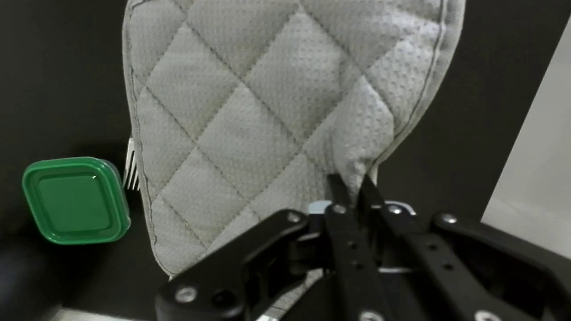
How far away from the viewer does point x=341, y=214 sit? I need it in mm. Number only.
124
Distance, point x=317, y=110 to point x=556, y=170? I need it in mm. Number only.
320
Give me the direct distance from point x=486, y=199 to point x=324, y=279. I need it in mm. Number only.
329
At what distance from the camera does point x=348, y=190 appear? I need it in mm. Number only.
156
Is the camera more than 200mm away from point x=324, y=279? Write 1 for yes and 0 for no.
0
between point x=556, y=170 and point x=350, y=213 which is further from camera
point x=556, y=170
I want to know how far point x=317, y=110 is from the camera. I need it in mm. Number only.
169
